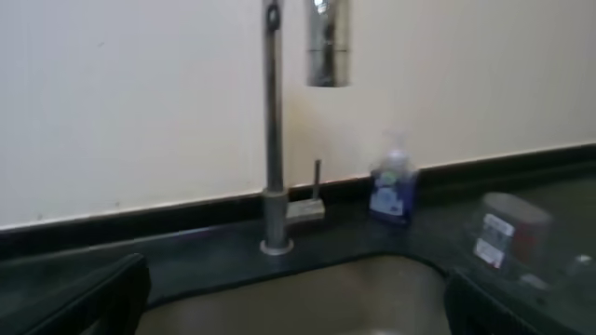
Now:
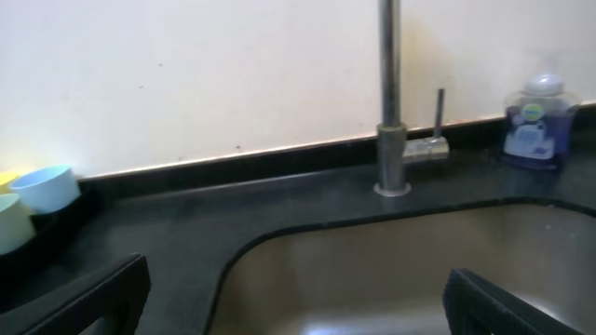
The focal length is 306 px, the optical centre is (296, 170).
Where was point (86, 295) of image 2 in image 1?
on the gripper
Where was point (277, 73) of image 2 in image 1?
[164, 130]
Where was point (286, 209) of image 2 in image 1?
[169, 274]
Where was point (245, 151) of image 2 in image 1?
[125, 208]
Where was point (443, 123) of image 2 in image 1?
[321, 184]
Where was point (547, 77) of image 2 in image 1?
[396, 152]
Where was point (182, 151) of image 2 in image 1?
[43, 208]
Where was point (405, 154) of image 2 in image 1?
[288, 216]
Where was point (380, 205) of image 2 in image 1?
[265, 264]
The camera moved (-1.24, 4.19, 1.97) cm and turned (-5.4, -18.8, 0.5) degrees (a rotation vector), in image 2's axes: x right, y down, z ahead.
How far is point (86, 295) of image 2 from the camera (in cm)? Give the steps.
Same point in image 1: it moves with the camera, so can't triangulate
Depth ~ 7.2 cm
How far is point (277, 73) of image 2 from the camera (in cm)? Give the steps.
Same point in image 1: (164, 130)
Lens distortion: small
With the camera's turn undone = (164, 130) rotated by (5.4, 18.8, -0.5) degrees = (270, 105)
Disparity in y = 105 - 73 = 32 px
Pixels from centre = 105 - 170 = -65 px
Depth = (focal length * move down - pixels from centre * move ahead) / disparity = (306 * 4.19 - (-65) * 1.97) / 32 = (1282.14 - (-128.05)) / 32 = 1410.19 / 32 = 44.1 cm
